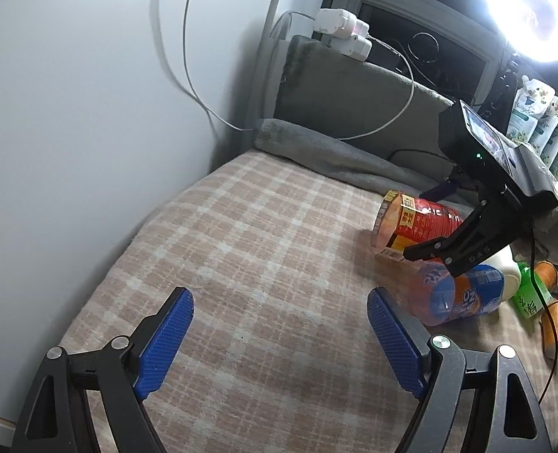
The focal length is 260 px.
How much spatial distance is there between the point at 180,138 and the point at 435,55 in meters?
1.135

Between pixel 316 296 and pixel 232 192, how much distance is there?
0.164m

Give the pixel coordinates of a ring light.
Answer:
(535, 7)

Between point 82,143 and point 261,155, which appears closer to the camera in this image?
point 82,143

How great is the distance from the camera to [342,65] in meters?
0.344

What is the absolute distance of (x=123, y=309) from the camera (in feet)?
0.540

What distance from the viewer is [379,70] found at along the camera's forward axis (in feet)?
1.076

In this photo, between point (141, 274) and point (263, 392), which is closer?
point (263, 392)

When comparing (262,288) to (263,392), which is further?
(262,288)

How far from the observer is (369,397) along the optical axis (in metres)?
0.156

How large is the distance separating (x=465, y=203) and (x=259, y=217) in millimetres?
378

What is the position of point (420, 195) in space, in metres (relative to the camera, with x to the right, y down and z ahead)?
(0.176, -0.037, 0.284)

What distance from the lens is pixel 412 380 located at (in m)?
0.063

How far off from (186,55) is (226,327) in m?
0.284

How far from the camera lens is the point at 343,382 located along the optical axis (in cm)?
16.4

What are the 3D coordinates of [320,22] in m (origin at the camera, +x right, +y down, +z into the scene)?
(0.074, -0.367, 0.349)

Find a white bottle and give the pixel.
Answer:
(508, 267)

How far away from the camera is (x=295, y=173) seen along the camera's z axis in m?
0.381

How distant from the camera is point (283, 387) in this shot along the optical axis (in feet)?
0.505
